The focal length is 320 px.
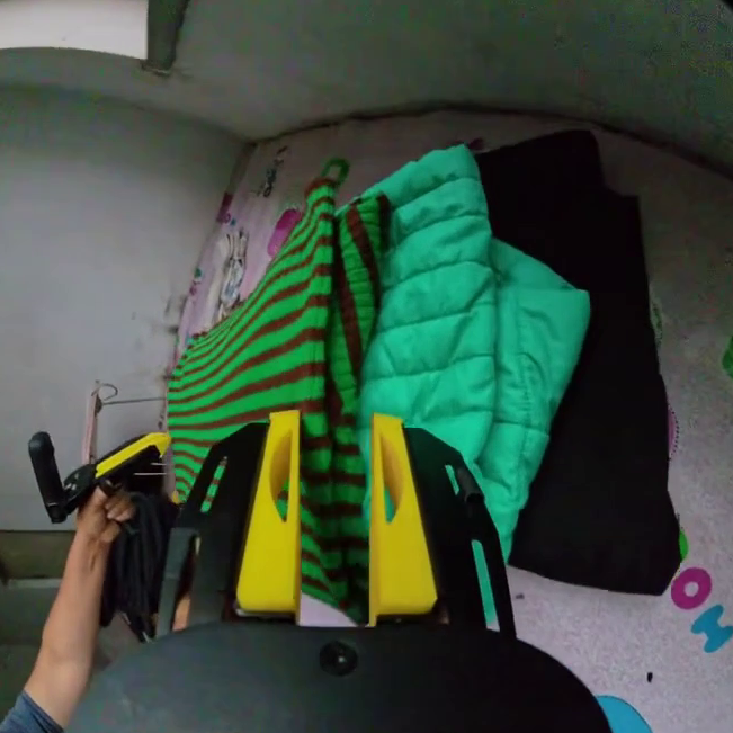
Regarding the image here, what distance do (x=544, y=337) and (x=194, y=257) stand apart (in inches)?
50.07

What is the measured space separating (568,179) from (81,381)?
61.84 inches

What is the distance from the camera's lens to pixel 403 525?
72mm

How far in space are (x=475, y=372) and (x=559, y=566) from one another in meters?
0.140

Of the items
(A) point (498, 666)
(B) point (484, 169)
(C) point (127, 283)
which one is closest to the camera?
(A) point (498, 666)

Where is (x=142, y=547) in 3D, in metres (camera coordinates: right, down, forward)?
(-0.443, 0.346, 0.455)

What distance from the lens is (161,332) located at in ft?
3.807

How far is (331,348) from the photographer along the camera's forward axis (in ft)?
0.562

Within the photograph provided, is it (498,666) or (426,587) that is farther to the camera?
(426,587)

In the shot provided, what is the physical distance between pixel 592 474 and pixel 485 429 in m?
0.079

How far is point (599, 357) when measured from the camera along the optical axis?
6.34 inches

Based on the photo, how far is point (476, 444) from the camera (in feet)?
0.479

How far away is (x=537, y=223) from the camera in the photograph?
0.202m

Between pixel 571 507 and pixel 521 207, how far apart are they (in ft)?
0.689

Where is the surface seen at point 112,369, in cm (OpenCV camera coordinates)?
(-107.2, -2.1, 107.5)

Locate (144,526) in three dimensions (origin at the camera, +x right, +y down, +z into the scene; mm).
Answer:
(-438, 303, 471)

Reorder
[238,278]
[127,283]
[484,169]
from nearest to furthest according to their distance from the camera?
1. [484,169]
2. [238,278]
3. [127,283]

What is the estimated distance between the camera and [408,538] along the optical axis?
68mm

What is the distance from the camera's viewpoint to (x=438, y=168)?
0.172 meters

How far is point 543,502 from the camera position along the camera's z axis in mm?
167

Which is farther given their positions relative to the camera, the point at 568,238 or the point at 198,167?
the point at 198,167

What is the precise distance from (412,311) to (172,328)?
4.313 ft

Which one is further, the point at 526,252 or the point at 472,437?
the point at 526,252
